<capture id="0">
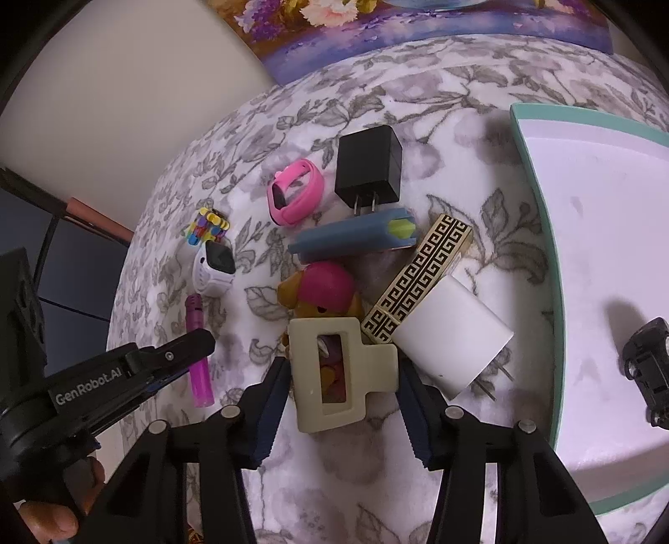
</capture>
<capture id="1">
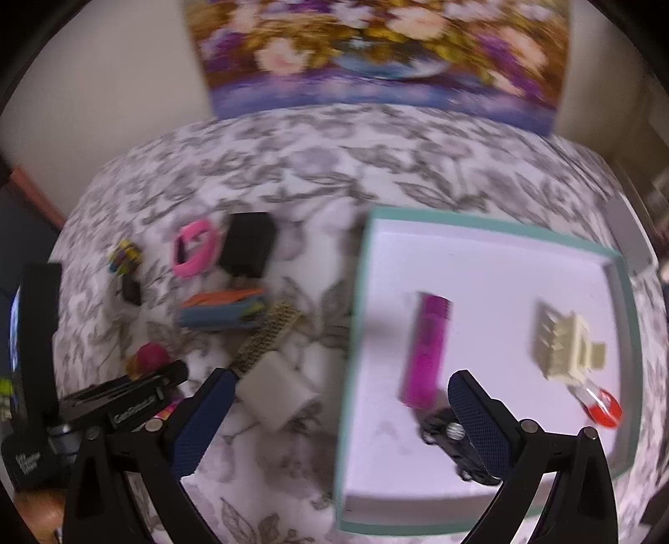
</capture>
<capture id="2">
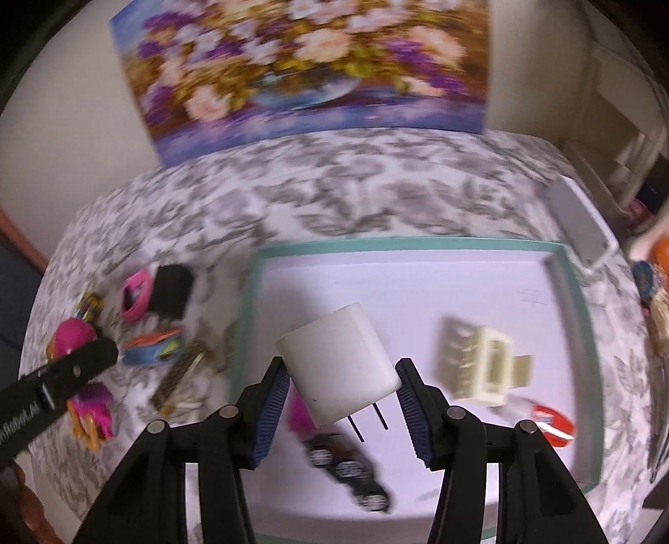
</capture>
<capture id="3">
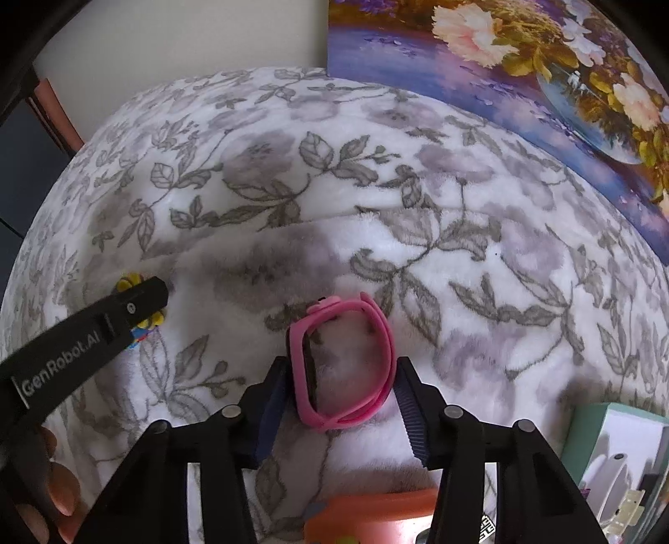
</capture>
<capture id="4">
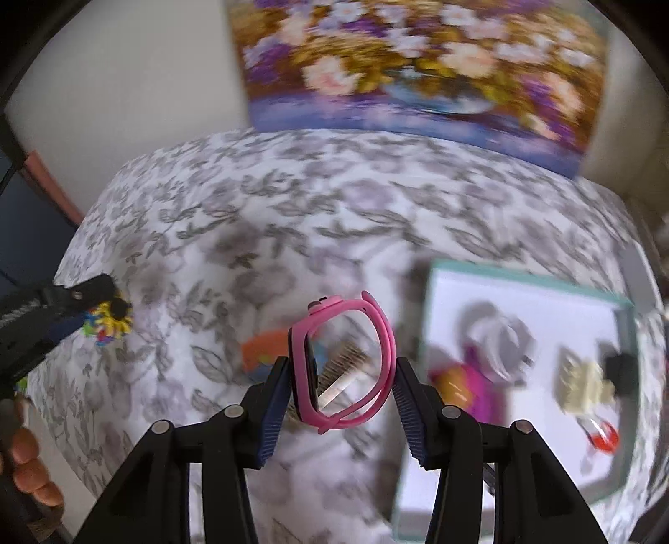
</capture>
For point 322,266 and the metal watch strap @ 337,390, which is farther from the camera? point 322,266
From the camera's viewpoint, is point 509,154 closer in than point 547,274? No
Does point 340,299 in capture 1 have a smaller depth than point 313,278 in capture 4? Yes
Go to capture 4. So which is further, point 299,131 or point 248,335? point 299,131
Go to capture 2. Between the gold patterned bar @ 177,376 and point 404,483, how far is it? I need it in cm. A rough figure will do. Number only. 20
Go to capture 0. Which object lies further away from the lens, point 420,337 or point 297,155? point 297,155
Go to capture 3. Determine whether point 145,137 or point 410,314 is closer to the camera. point 410,314
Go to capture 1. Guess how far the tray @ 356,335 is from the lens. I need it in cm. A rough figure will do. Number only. 16
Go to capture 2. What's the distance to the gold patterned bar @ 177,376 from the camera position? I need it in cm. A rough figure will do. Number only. 18
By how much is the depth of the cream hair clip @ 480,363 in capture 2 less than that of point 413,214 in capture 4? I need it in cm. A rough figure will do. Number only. 12
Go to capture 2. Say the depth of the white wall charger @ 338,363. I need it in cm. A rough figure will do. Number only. 10
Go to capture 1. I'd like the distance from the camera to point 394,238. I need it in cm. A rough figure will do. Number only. 21
